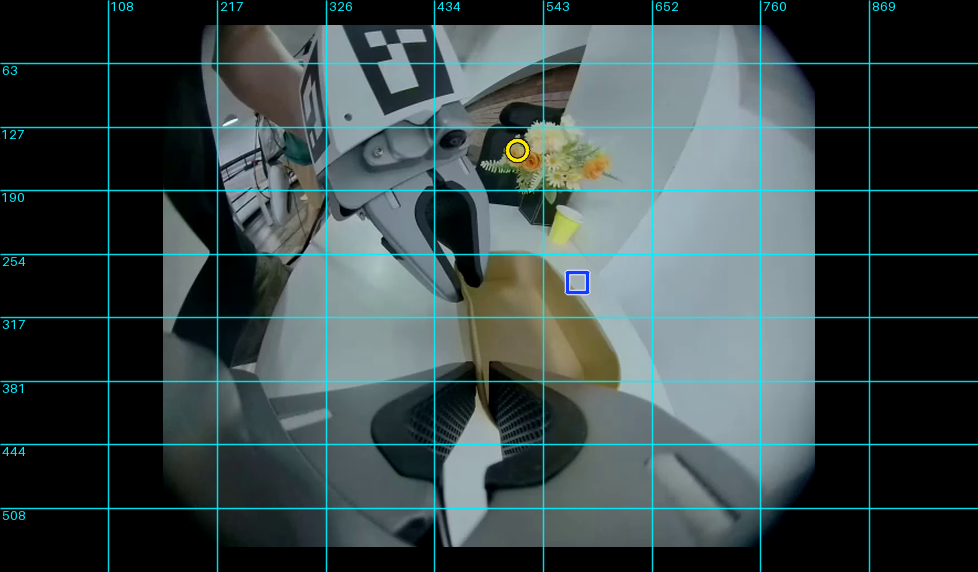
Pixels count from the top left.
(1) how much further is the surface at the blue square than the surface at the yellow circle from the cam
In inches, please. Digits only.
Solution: 3.3
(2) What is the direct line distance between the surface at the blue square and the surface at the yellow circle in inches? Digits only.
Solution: 10.9
